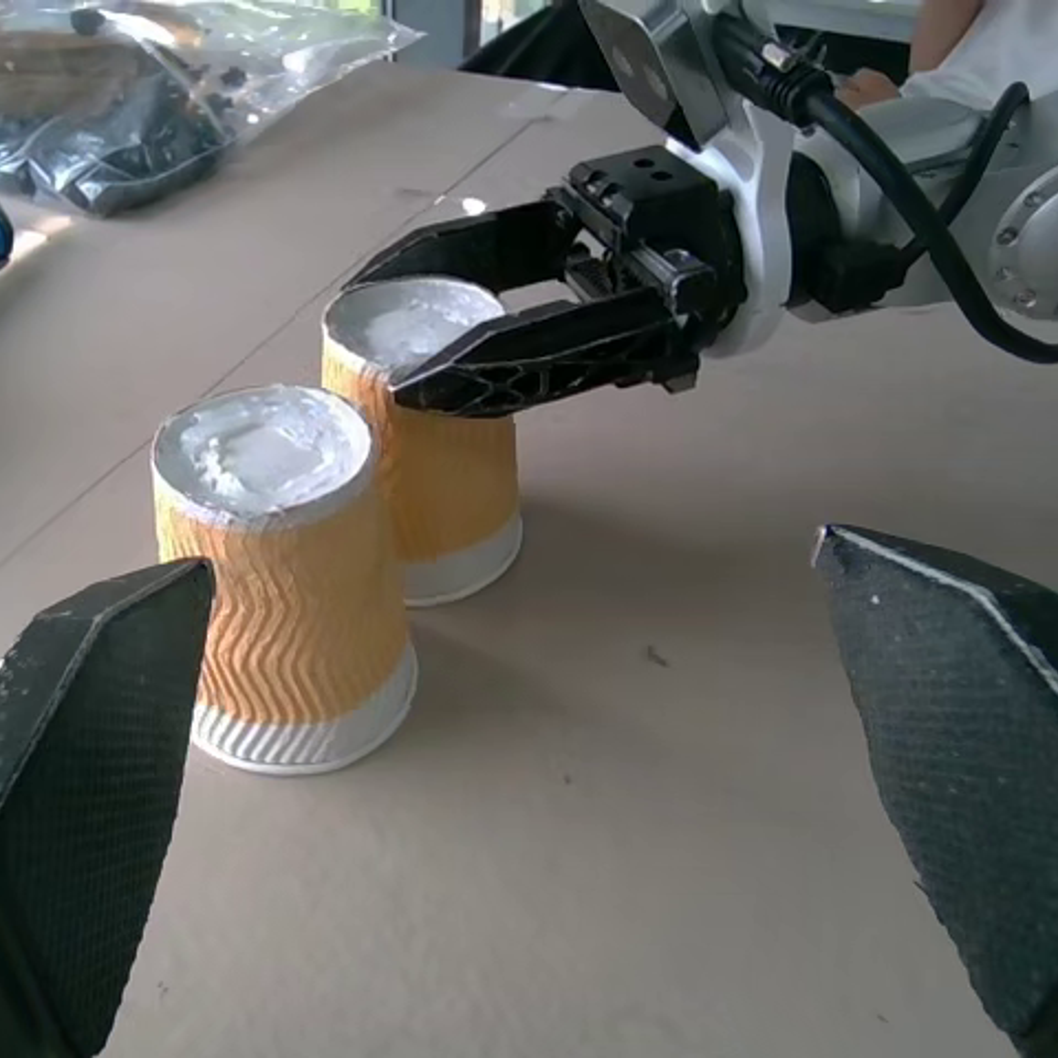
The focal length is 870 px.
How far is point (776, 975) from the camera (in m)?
0.199
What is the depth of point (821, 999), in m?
0.194
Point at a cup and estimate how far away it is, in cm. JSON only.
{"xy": [263, 472], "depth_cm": 20.1}
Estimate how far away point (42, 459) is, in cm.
33.8
